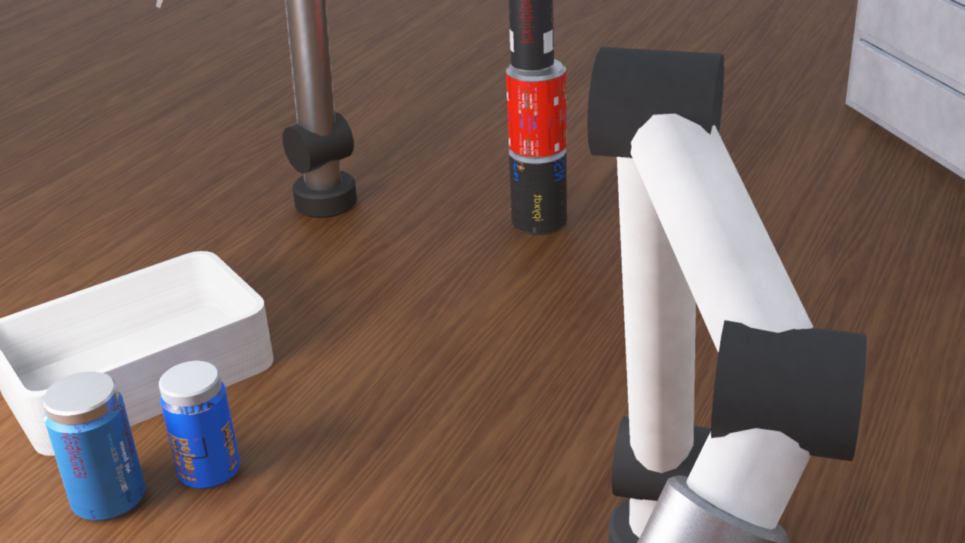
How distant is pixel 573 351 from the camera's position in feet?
4.263

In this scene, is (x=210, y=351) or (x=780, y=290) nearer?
(x=780, y=290)

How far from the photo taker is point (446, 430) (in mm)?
1192

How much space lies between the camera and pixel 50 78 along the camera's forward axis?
2.102 metres

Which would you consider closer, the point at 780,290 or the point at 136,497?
the point at 780,290

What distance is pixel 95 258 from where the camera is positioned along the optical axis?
153.1cm

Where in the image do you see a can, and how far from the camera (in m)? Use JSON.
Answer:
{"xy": [537, 111], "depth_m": 1.434}

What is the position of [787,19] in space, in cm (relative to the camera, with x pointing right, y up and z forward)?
(56.9, 46.9, 218.0)

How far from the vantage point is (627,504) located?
1.035 metres

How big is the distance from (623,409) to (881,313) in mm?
349

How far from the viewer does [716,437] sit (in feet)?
2.028

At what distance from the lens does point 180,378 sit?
1.093 m

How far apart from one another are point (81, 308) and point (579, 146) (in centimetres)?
77.4

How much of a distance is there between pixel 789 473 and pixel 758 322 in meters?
0.080

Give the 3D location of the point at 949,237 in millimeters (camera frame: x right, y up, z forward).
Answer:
(588, 42, 1472)

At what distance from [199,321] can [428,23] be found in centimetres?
105.6

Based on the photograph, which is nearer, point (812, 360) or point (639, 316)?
point (812, 360)

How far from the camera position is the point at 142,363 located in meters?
1.199
